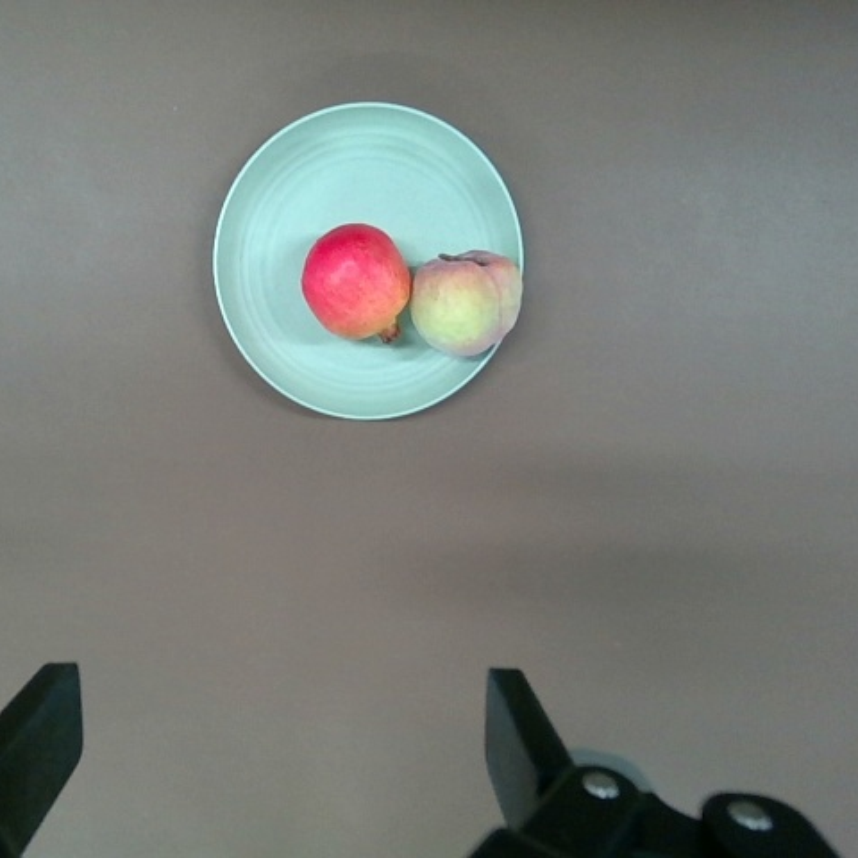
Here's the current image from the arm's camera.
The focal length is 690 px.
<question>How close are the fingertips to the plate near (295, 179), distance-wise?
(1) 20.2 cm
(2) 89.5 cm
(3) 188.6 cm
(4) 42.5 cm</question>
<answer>(4)</answer>
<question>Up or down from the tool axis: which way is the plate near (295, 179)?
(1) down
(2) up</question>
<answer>(2)</answer>
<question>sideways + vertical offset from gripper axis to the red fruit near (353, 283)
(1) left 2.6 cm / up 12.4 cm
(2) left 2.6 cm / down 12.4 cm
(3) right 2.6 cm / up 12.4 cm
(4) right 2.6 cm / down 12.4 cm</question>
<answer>(3)</answer>
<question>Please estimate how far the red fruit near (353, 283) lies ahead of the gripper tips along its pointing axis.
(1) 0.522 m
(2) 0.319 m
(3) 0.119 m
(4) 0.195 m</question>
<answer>(2)</answer>
